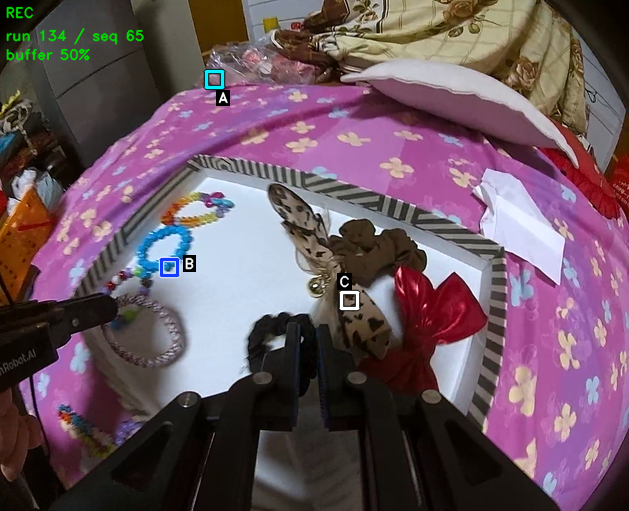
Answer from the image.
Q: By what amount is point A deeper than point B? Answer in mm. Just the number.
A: 356
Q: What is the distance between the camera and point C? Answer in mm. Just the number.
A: 135
